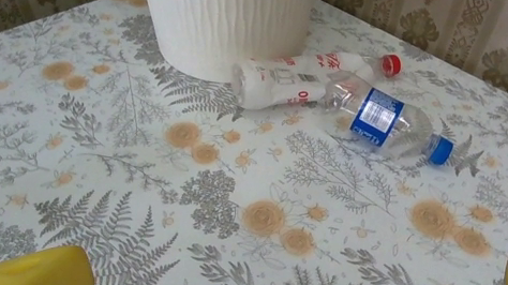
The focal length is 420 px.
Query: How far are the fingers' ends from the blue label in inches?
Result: My estimate: 15.0 inches.
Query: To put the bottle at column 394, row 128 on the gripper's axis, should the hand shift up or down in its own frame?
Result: The gripper should go down.
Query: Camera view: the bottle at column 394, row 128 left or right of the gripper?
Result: right
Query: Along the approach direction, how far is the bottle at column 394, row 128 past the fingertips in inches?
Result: Approximately 13.3 inches.
